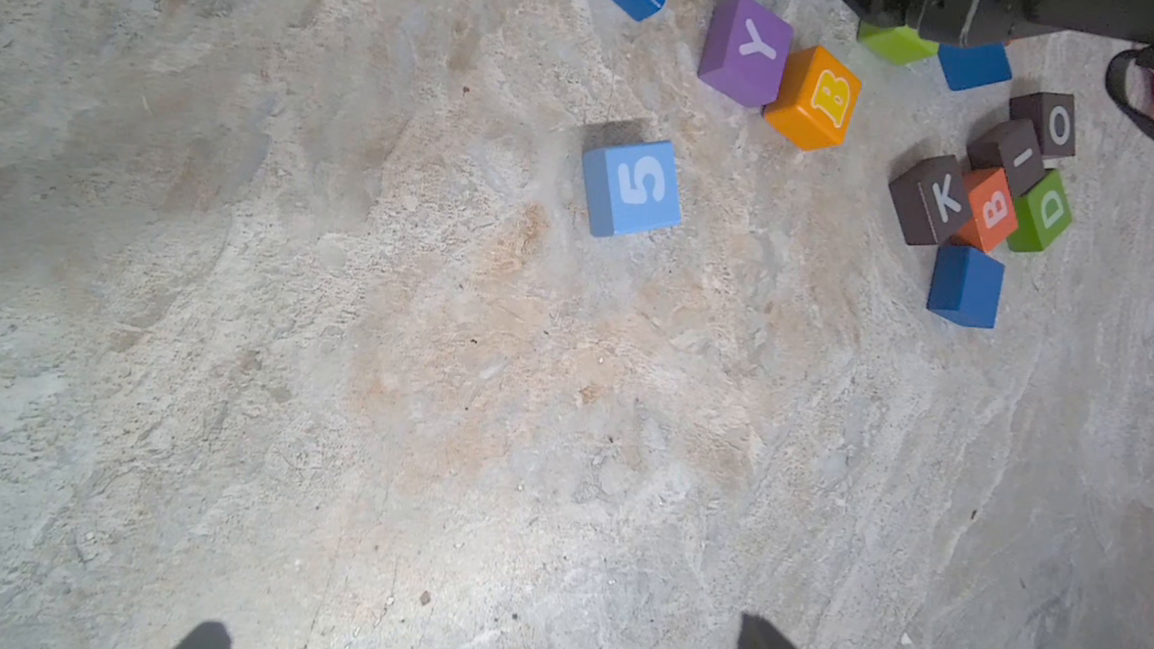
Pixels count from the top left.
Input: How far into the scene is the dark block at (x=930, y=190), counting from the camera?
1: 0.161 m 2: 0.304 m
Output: 2
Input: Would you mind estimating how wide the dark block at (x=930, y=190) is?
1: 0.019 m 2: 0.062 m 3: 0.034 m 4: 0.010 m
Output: 3
